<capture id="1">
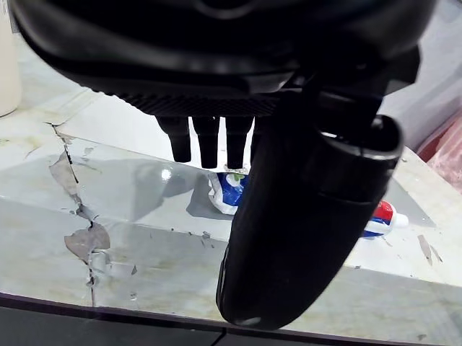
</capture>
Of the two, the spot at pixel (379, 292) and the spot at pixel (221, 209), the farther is the spot at pixel (379, 292).
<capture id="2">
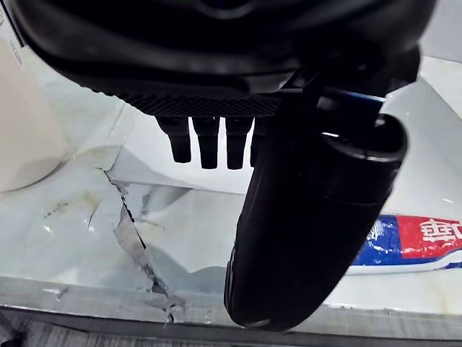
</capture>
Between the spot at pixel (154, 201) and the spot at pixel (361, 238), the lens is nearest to the spot at pixel (361, 238).
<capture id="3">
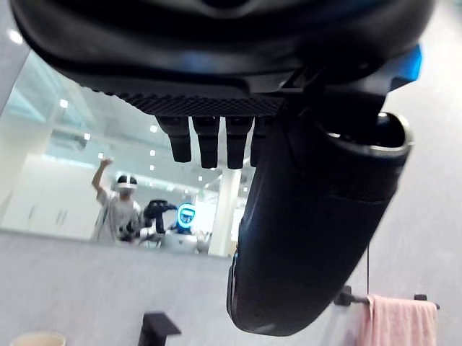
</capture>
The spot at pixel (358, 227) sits 5.7 centimeters from the camera.
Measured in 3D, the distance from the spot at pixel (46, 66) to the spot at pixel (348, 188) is 62.7 centimeters.
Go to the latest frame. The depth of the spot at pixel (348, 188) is 5.2 centimeters.
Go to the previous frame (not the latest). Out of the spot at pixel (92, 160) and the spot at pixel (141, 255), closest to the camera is the spot at pixel (141, 255).
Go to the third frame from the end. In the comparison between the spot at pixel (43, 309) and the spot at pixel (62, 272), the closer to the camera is the spot at pixel (62, 272).
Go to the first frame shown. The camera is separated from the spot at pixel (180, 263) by 16.9 centimeters.
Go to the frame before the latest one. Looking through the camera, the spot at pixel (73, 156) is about 19.3 centimeters away.
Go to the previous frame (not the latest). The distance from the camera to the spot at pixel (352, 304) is 15.3 centimeters.
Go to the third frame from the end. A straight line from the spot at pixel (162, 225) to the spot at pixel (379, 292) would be 20.3 centimeters long.
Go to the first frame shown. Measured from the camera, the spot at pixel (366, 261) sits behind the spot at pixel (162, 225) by 3.2 centimeters.
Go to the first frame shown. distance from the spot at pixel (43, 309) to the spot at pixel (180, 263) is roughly 14.5 centimeters
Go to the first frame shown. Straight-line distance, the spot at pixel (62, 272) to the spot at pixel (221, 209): 13.0 centimeters.
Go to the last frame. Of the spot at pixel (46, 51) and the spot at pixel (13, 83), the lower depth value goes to the spot at pixel (46, 51).
